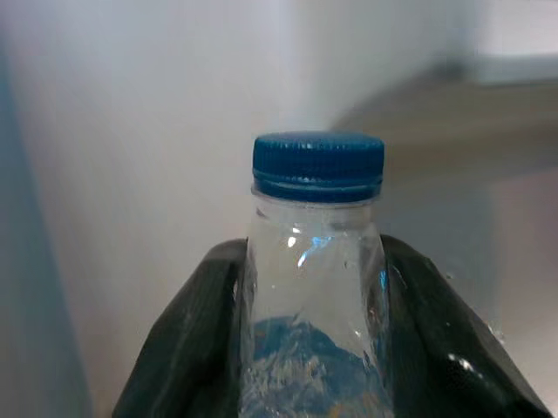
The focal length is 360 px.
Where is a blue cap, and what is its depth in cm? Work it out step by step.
Pixel: (320, 167)
Edge pixels: (253, 167), (382, 167)
Size in the image = 382 - 253 = 129 px
Actual size ≈ 2.7 cm
Distance from the camera = focal length * actual size / size in the image = 360 * 2.7 / 129 = 7.5 cm
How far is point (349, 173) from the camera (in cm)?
7.0
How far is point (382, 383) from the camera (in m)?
0.075
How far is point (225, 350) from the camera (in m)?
0.062
